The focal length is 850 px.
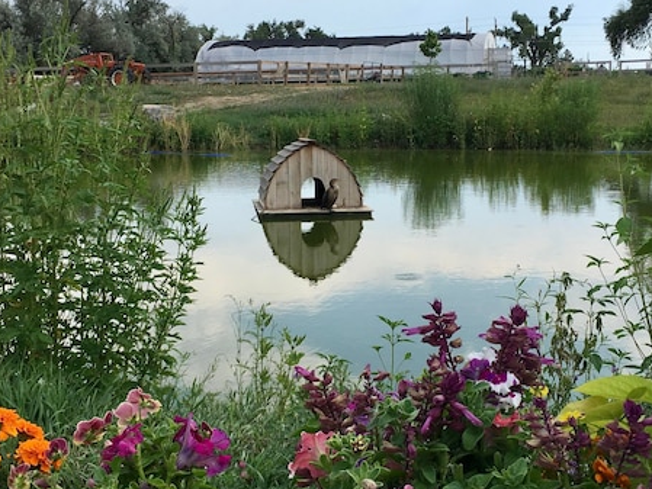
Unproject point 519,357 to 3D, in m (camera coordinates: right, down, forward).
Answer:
(0.34, 0.20, 1.48)

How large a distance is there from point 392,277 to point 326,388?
4055 millimetres

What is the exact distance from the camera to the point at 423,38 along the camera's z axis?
38653 mm

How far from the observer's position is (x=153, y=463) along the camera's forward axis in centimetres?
164

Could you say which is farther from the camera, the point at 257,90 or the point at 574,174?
the point at 257,90

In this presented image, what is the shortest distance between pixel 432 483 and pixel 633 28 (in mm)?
41512

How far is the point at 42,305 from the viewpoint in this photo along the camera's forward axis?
3.04 m

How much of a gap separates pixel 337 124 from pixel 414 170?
4.45 metres

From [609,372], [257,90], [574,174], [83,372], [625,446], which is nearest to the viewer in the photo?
[625,446]

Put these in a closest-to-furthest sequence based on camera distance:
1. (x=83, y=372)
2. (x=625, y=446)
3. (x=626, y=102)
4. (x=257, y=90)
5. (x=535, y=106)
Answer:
(x=625, y=446) < (x=83, y=372) < (x=535, y=106) < (x=626, y=102) < (x=257, y=90)

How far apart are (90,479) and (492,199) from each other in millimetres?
7791

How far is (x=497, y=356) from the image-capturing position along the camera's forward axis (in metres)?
1.51

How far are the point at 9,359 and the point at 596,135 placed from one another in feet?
42.5

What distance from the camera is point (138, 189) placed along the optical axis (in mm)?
3190

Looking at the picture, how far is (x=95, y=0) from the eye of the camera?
37.7m

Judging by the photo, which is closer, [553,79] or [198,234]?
[198,234]

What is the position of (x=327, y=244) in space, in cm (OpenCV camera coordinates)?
(1, 0, 704)

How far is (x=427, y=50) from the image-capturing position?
30794 mm

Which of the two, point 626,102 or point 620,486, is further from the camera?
point 626,102

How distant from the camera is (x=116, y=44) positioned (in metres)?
36.8

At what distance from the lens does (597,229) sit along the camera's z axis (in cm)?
712

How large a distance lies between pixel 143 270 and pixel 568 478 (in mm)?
2006

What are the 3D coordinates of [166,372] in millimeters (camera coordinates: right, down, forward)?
(-595, 476, 3156)
